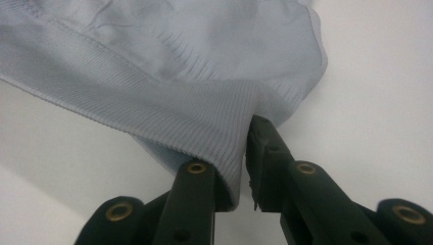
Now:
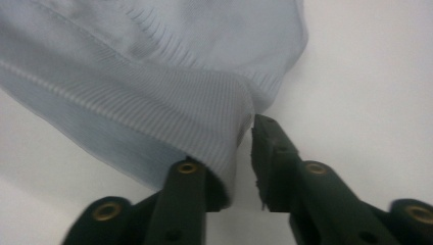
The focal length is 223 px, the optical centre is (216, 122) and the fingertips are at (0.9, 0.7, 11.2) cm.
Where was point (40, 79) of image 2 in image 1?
[77, 107]
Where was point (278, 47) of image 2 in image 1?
[300, 70]
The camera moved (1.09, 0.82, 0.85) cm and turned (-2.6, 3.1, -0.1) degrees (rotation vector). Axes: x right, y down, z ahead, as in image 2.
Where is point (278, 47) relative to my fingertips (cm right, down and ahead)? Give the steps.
Match in image 1: (300, 70)
Lens distortion: small
Corrected for the turn = (300, 70) rotated by (2.6, -3.1, 0.1) degrees = (287, 60)
Parallax in y = 60 − 47 = 13 px
Pixels from centre = 60 − 122 = -62 px
Depth = (focal length × move down − pixels from centre × move ahead) / parallax = (223 × 0.82 − (-62) × 0.85) / 13 = (182.86 − (-52.7)) / 13 = 235.56 / 13 = 18.1 cm
Right of the camera = (x − centre x) × depth / focal length = (278 − 216) × 18.1 / 223 = 5.0 cm
Down from the camera = (y − centre y) × depth / focal length = (47 − 122) × 18.1 / 223 = -6.1 cm
Offset = (right, down, depth) − fingertips = (5.0, -6.1, 18.1) − (0.9, 0.7, 11.2) = (4.1, -6.8, 6.9) cm
Between the fingers? no
